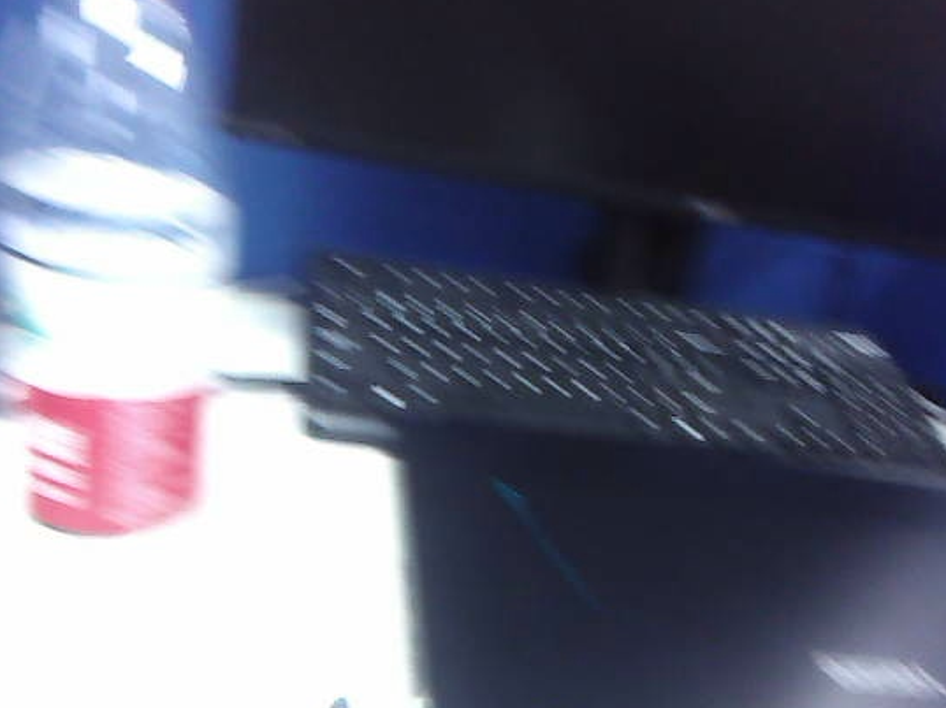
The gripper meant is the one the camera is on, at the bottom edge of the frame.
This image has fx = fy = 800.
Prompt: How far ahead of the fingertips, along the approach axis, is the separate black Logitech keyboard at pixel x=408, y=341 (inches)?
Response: Estimated 14.4 inches.

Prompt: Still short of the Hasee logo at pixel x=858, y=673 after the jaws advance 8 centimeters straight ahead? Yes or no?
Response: Yes.

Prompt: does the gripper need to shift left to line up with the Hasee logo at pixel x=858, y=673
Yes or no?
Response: No.

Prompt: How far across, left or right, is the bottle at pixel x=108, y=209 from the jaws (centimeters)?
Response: Roughly 9.2 centimeters to the left for the bottle at pixel x=108, y=209.

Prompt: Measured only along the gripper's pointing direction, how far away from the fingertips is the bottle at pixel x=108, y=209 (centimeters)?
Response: Around 15.8 centimeters forward.

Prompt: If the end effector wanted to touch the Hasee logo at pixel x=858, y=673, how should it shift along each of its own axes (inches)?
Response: The TCP reaches the Hasee logo at pixel x=858, y=673 after a tool-frame translation of 6.2 inches to the right, 6.4 inches down and 5.9 inches forward.

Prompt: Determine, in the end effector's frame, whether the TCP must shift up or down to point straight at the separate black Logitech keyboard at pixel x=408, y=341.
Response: To aim directly at the separate black Logitech keyboard at pixel x=408, y=341, the end effector must shift, in its own frame, down.

